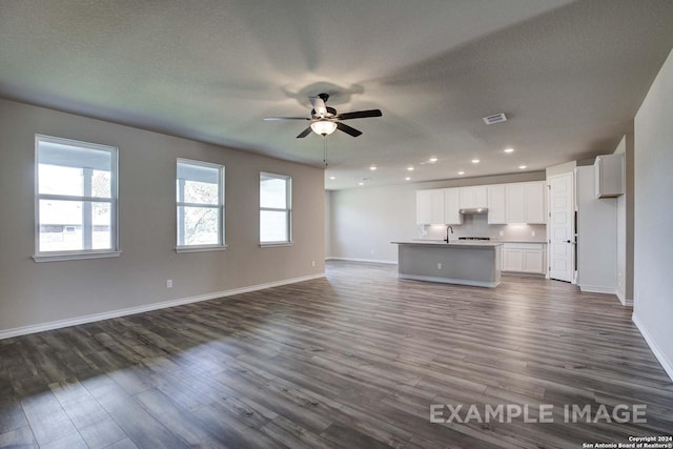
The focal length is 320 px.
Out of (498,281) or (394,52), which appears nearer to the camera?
(394,52)

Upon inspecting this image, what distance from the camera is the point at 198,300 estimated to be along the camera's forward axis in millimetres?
5391

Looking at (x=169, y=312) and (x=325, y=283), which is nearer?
(x=169, y=312)

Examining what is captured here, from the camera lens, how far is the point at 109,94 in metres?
3.48

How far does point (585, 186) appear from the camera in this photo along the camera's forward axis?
235 inches

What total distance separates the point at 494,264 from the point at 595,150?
2.80 m

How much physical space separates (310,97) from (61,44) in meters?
2.08

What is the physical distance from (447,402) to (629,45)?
3.08 metres

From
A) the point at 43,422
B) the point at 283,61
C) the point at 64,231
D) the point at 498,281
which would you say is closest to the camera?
the point at 43,422

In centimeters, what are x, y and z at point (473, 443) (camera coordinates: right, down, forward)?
(78, 124, 181)

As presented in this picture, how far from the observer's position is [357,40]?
246 cm

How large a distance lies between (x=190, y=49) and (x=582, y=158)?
295 inches

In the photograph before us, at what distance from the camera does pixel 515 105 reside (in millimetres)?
3795

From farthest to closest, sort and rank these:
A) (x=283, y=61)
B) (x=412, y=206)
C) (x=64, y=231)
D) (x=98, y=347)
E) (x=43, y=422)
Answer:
(x=412, y=206) → (x=64, y=231) → (x=98, y=347) → (x=283, y=61) → (x=43, y=422)

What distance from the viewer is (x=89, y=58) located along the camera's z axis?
2754 mm

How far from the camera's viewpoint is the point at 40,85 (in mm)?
3258

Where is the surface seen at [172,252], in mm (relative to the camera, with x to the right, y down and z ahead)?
(-2614, 454, 5117)

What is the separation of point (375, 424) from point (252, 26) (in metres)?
2.82

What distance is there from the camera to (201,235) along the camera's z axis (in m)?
5.58

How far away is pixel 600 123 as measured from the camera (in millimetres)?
4426

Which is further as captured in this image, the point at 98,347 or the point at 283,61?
the point at 98,347

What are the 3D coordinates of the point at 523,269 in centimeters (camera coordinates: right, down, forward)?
(472, 114, 810)

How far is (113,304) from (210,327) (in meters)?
1.63
